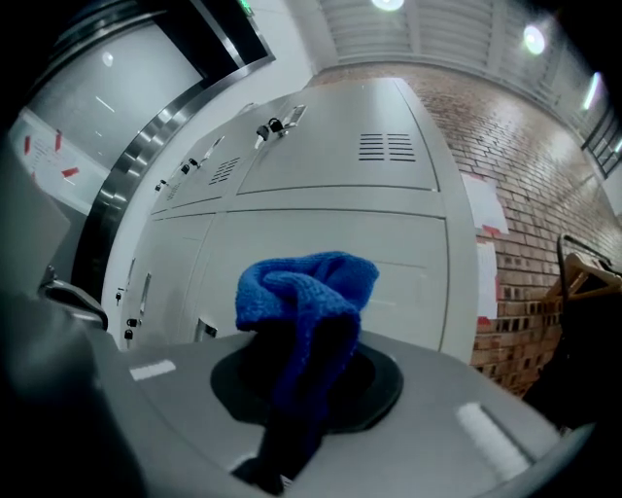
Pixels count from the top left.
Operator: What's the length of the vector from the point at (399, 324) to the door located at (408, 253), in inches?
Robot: Straight line: 2.2 inches.
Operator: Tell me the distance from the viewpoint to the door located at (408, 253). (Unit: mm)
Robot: Looks like 105 millimetres.
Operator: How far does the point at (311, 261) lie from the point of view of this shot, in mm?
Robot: About 100 millimetres.
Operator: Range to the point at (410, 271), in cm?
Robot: About 10.0 centimetres from the camera.
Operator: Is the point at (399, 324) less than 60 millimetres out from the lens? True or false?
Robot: False.
